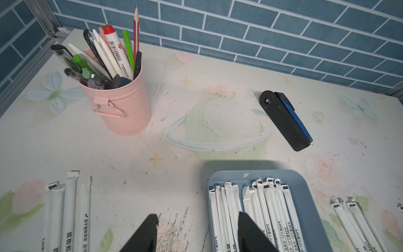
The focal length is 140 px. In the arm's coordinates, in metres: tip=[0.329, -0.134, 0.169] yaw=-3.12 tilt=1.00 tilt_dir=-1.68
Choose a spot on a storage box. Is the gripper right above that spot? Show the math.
Storage box: pixel (305, 187)
Where the gripper would land: (177, 218)
Offset right in the image ≈ 0.233 m
Offset up in the image ≈ 0.045 m
Image right, in the arm's axes = (cos(yaw), sin(yaw)) = (cos(-3.12), sin(-3.12)) = (-1.000, -0.022)
Image up, in the arm's axes = (-sin(yaw), cos(yaw)) = (0.022, -1.000)
Move = offset right · image right + offset up · image up = 0.233 · (-1.000, -0.022) + 0.045 · (0.022, -1.000) = (-0.232, -0.050) m
Goal = tip + move = (0.329, -0.134) + (-0.232, -0.050) = (0.097, -0.184) m
Length of the move = √((-0.232)² + (-0.050)²) = 0.237 m
Lined up (within 0.02 m)? 0.237 ≥ 0.02, so no
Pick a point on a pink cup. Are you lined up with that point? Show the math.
Pink cup: pixel (122, 109)
Where the gripper would land: (177, 218)
Offset right in the image ≈ -0.100 m
Offset up in the image ≈ 0.139 m
Image right, in the arm's axes = (cos(yaw), sin(yaw)) = (cos(-3.12), sin(-3.12)) = (-1.000, -0.022)
Image up, in the arm's axes = (-sin(yaw), cos(yaw)) = (0.022, -1.000)
Move = offset right · image right + offset up · image up = -0.100 · (-1.000, -0.022) + 0.139 · (0.022, -1.000) = (0.103, -0.137) m
Goal = tip + move = (0.329, -0.134) + (0.103, -0.137) = (0.432, -0.271) m
Length of the move = √(0.103² + (-0.137)²) = 0.171 m
Lined up (within 0.02 m)? 0.171 ≥ 0.02, so no
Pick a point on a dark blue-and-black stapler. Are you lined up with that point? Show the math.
Dark blue-and-black stapler: pixel (285, 122)
Where the gripper would land: (177, 218)
Offset right in the image ≈ 0.245 m
Offset up in the image ≈ 0.187 m
Image right, in the arm's axes = (cos(yaw), sin(yaw)) = (cos(-3.12), sin(-3.12)) = (-1.000, -0.022)
Image up, in the arm's axes = (-sin(yaw), cos(yaw)) = (0.022, -1.000)
Move = offset right · image right + offset up · image up = 0.245 · (-1.000, -0.022) + 0.187 · (0.022, -1.000) = (-0.241, -0.192) m
Goal = tip + move = (0.329, -0.134) + (-0.241, -0.192) = (0.088, -0.326) m
Length of the move = √((-0.241)² + (-0.192)²) = 0.308 m
Lined up (within 0.02 m)? 0.308 ≥ 0.02, so no
